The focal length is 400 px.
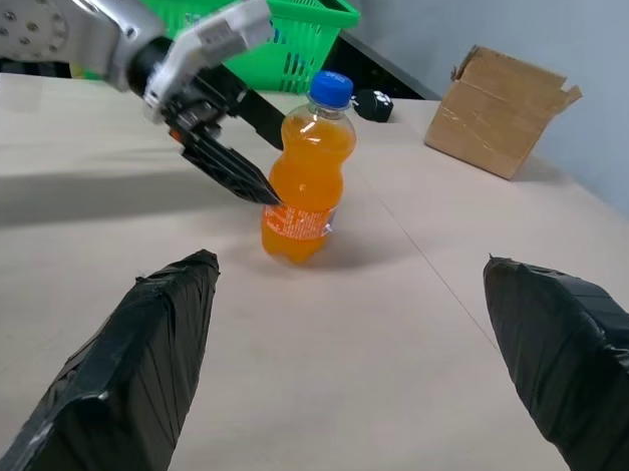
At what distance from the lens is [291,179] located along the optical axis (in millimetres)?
279

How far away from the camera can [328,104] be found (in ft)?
0.850

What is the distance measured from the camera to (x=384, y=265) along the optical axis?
14.29 inches

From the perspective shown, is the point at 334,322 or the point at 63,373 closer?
the point at 63,373

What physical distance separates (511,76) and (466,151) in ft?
0.355

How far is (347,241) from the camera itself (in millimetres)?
375

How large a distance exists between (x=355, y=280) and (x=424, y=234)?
11.6 cm

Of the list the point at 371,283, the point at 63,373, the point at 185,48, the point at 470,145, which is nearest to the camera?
the point at 63,373

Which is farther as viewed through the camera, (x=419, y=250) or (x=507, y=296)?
(x=419, y=250)

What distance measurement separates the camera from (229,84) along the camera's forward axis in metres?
0.310

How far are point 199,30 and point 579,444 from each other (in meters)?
0.265

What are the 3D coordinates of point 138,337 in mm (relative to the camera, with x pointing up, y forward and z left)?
(-16, 62, 28)

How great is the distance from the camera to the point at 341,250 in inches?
14.34

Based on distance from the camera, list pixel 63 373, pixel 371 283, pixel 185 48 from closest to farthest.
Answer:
pixel 63 373 → pixel 185 48 → pixel 371 283

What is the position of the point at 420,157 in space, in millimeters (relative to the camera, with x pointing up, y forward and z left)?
(110, 558, -150)

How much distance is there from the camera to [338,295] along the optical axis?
322 mm

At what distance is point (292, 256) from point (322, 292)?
0.038 m

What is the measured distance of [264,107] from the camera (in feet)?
1.102

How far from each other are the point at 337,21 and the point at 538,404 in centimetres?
58.0

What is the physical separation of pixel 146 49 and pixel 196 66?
4.8 centimetres

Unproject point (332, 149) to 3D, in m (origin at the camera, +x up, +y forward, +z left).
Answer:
(0.058, 0.270, -0.013)

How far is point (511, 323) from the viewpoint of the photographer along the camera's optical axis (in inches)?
3.46

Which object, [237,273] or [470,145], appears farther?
[470,145]
